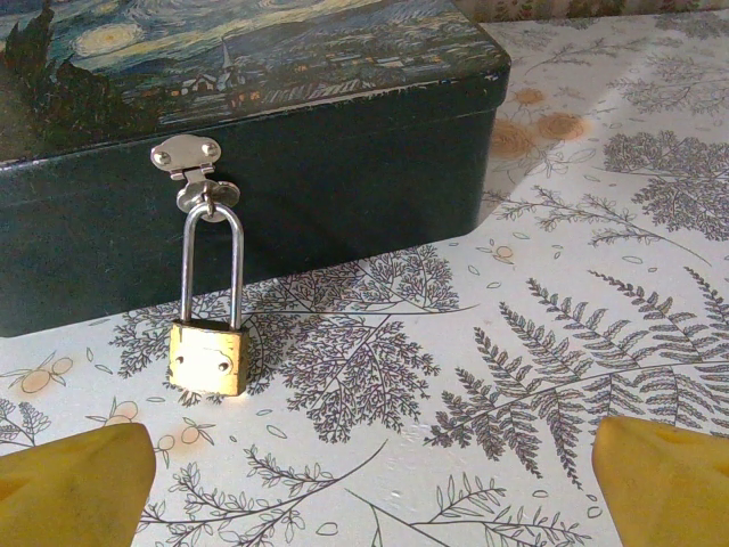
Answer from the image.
Question: Distance from camera to the surface at (52, 339) minus distance to the small brass padlock at (209, 359): what is it? In cm, please.
Answer: Approx. 3.3 cm.

Question: What is the depth value of the blue painted-print box at (285, 171)? In cm, please.
Answer: Approx. 17.0 cm.

Question: Depth to the surface at (347, 95), please. In cm, please.
Answer: Approx. 15.6 cm.

Question: Which one is closer up, the surface at (546, 246) or the surface at (171, 356)?
Answer: The surface at (171, 356).

Question: Tell me how far into the scene the surface at (559, 62) sits, measured from the camera. In cm, please.
Answer: Approx. 33.2 cm.

Question: how far away is the surface at (345, 161) from the camera in this shot
In cm, please.
Answer: Approx. 17.4 cm.

